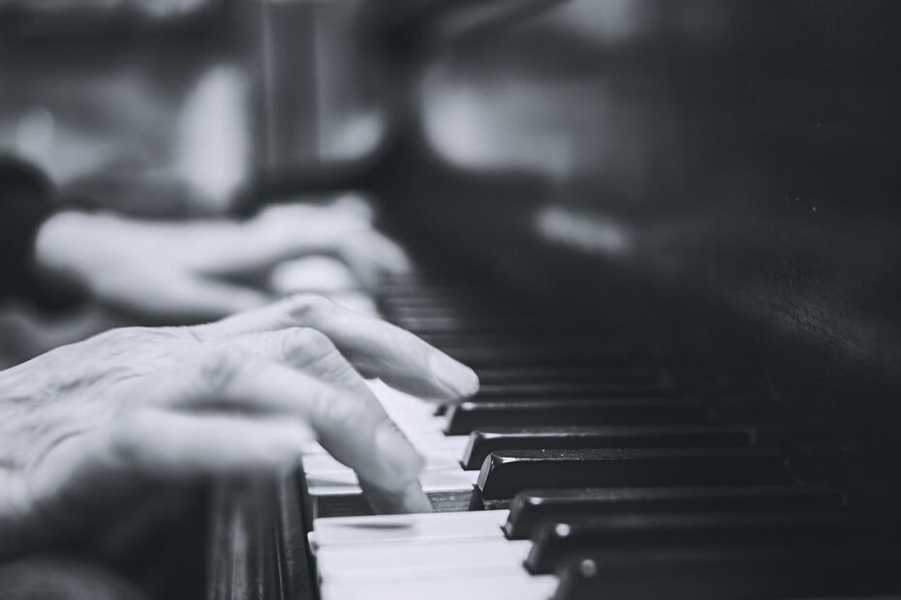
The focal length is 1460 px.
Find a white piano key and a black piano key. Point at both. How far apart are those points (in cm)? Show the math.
White piano key: pixel (419, 558), depth ≈ 37.2 cm
Black piano key: pixel (691, 533), depth ≈ 37.0 cm
Offset in the image plane ≈ 6.9 cm
Depth offset = 37.2 − 37.0 = 0.2 cm
Total distance = √(offset in the image plane² + depth offset²) = √(6.9² + 0.2²) = 6.9 cm
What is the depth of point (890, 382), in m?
0.385
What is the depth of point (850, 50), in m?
0.404
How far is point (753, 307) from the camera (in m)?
0.460
